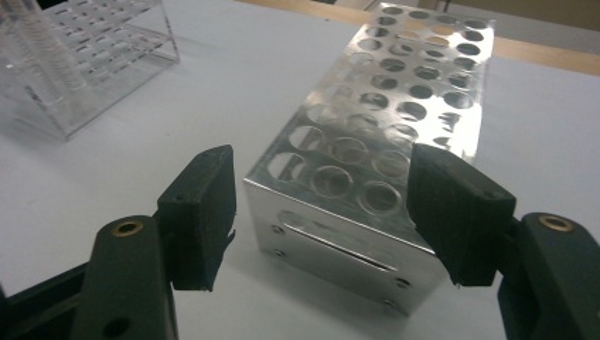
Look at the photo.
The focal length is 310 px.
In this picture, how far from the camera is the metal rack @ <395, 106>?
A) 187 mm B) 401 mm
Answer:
A
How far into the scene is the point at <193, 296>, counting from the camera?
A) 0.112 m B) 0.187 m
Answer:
B
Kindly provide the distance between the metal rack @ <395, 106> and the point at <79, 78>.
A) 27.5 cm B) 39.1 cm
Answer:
A
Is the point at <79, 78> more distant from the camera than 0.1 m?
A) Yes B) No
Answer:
A
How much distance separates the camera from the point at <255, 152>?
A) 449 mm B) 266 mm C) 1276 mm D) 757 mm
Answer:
B
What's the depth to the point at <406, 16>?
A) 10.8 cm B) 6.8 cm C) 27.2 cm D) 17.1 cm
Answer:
C
